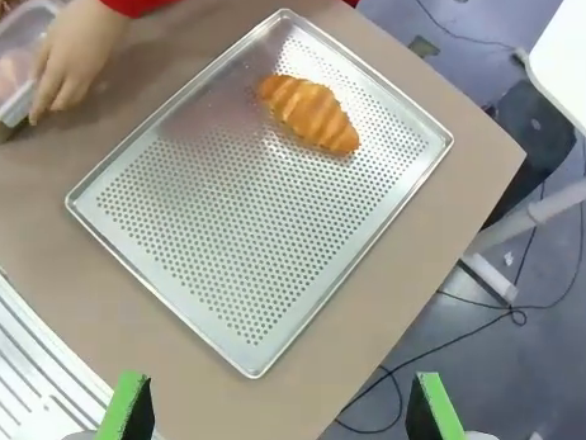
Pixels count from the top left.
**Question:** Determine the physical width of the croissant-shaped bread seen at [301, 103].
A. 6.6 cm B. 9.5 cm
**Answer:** A

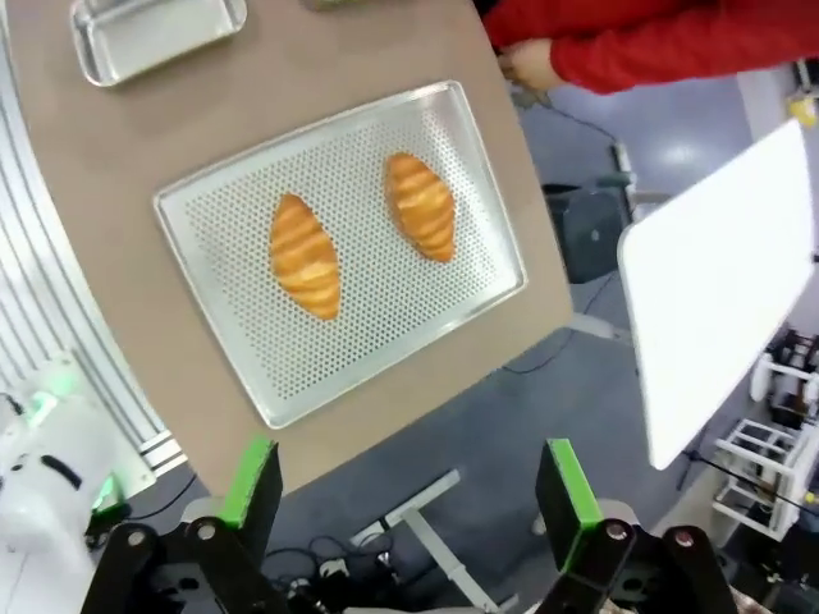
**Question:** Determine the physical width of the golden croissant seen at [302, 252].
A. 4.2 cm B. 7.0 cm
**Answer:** B

